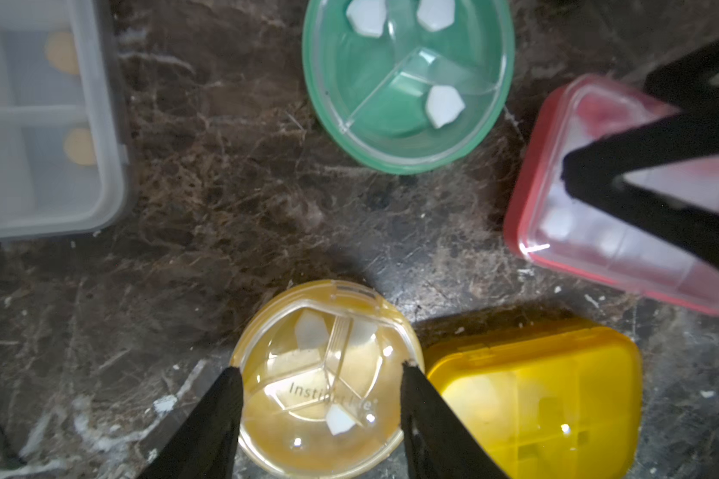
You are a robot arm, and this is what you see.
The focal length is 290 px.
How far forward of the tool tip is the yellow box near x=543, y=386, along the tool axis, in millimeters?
15 mm.

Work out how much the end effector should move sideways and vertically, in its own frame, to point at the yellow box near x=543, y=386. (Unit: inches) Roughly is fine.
Right 4 in, down 1 in.

